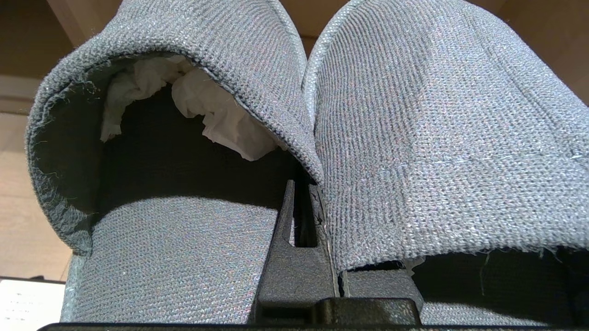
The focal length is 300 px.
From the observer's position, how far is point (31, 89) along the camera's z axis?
0.802 metres

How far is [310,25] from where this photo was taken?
43.77 inches
